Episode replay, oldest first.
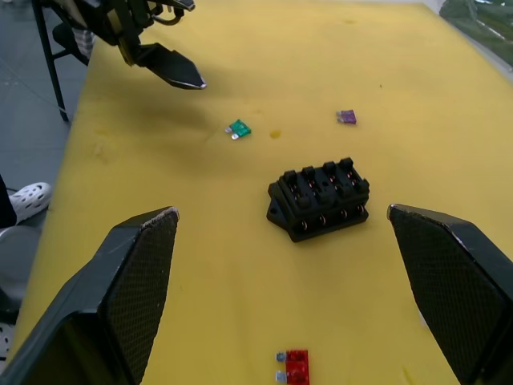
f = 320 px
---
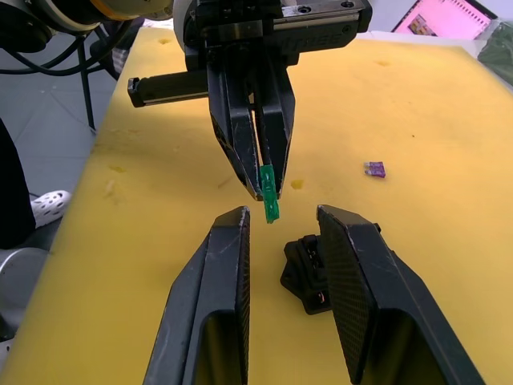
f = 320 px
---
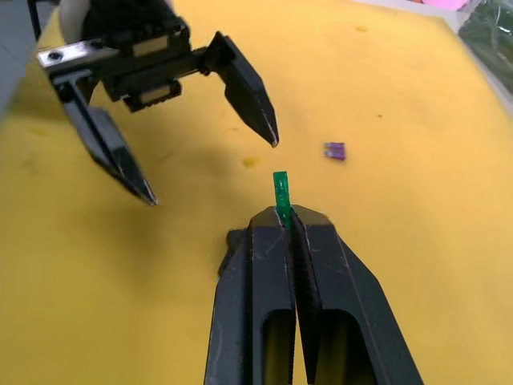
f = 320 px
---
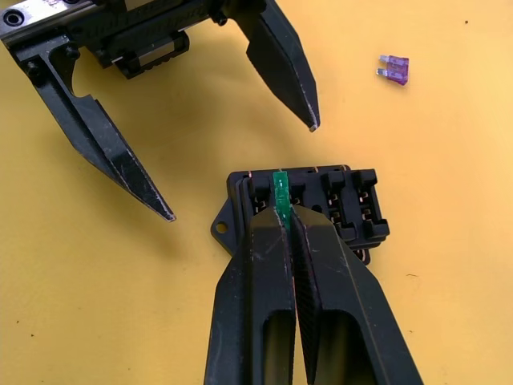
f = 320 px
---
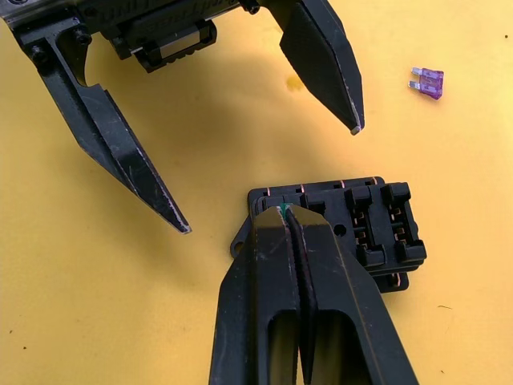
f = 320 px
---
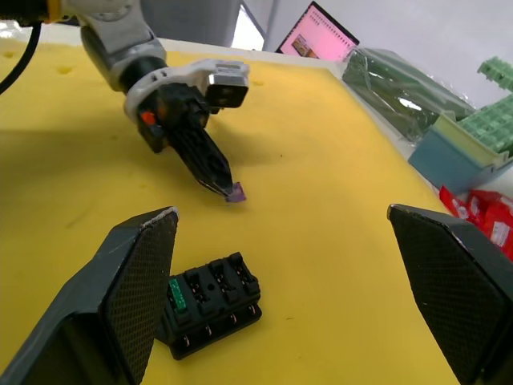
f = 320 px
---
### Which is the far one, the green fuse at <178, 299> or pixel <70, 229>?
pixel <70, 229>

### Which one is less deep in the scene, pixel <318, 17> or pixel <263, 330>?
pixel <263, 330>

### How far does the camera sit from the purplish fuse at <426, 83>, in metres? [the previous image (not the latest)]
approximately 0.172 m

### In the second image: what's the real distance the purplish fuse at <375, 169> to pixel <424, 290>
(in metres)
approximately 0.239 m

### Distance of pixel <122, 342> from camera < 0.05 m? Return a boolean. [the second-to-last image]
false

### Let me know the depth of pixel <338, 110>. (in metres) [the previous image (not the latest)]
approximately 0.127 m

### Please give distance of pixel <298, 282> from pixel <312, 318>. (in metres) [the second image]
approximately 0.023 m

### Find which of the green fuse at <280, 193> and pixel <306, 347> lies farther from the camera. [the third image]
the green fuse at <280, 193>

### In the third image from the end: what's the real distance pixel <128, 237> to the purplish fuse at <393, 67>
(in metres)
approximately 0.171 m

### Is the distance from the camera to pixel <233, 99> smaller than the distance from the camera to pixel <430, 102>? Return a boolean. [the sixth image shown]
true

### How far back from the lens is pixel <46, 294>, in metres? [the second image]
approximately 0.189 m

